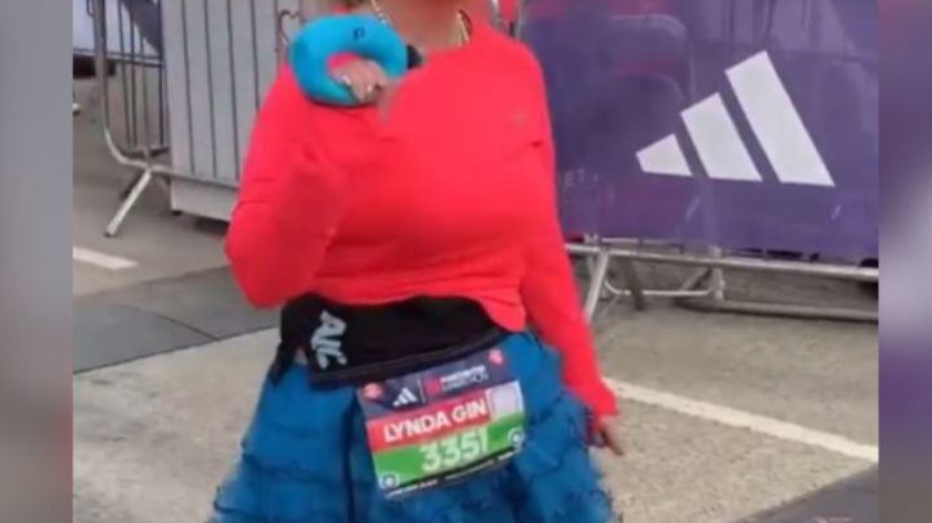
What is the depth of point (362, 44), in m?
2.410
